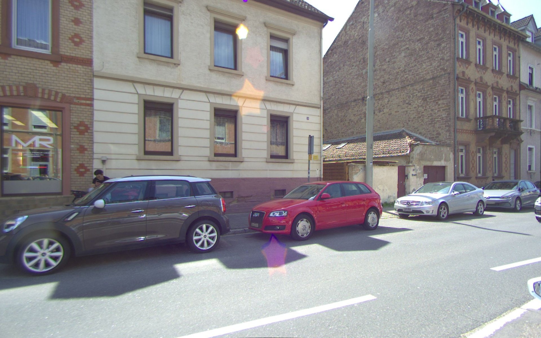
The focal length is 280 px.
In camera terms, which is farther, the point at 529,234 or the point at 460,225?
the point at 460,225

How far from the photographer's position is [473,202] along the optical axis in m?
11.4

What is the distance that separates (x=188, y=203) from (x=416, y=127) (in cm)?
1827

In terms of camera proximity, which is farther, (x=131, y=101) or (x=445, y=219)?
(x=445, y=219)

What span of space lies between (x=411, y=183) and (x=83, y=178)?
15407 mm

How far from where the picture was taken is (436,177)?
17121mm

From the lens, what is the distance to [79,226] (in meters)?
4.67

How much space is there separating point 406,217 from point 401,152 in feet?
21.5

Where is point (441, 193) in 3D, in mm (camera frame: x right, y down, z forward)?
(6510, 836, 10683)

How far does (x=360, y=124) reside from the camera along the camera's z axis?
2370 centimetres

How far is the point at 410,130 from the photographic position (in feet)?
64.6

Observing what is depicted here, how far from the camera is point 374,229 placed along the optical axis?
26.9 feet

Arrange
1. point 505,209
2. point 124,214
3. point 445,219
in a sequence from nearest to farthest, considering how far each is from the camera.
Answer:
point 124,214
point 445,219
point 505,209

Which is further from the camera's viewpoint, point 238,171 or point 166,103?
point 238,171

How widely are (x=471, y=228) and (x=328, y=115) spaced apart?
1989cm

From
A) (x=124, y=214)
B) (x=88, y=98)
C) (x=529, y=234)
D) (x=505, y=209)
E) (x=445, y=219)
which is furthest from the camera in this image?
(x=505, y=209)

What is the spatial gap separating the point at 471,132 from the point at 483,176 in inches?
125

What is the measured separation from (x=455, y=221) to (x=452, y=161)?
993 cm

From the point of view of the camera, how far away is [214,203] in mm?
5886

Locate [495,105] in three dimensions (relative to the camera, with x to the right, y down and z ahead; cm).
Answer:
(1651, -466, 2058)

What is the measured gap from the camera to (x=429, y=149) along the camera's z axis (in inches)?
652

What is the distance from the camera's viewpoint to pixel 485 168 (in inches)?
774

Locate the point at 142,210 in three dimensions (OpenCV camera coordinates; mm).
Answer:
(-2429, 713, 5183)
